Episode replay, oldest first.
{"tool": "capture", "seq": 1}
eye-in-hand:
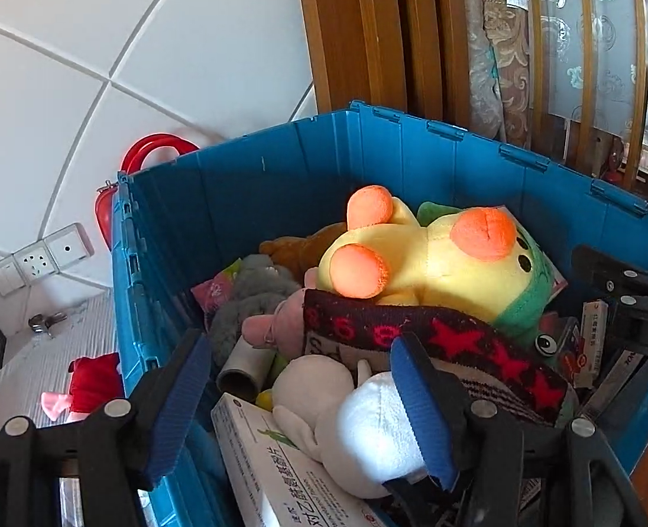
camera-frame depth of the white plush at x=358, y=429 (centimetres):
14.1
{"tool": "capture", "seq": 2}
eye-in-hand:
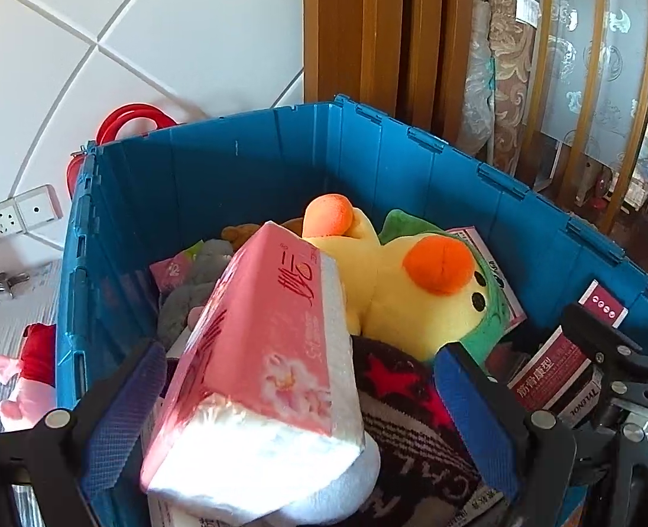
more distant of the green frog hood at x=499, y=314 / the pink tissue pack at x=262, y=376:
green frog hood
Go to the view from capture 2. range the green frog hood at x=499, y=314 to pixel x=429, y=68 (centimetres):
78.6
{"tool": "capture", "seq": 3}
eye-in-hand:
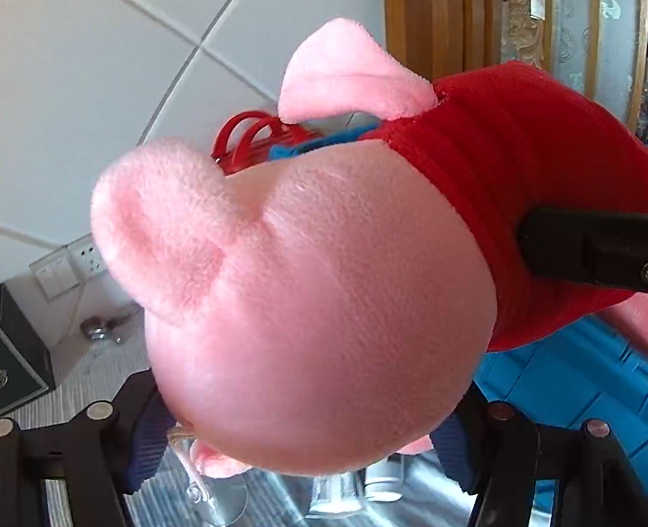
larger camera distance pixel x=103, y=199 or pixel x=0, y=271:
pixel x=0, y=271
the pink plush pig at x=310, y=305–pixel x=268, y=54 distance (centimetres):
68.1
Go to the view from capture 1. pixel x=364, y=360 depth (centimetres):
21.4
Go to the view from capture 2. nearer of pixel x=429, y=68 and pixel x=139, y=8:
pixel x=139, y=8
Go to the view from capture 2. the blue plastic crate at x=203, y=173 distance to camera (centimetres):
50.7
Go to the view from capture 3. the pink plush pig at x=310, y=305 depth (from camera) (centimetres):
6.9
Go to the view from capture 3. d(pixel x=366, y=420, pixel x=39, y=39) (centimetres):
60.2
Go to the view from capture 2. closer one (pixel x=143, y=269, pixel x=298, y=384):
pixel x=298, y=384
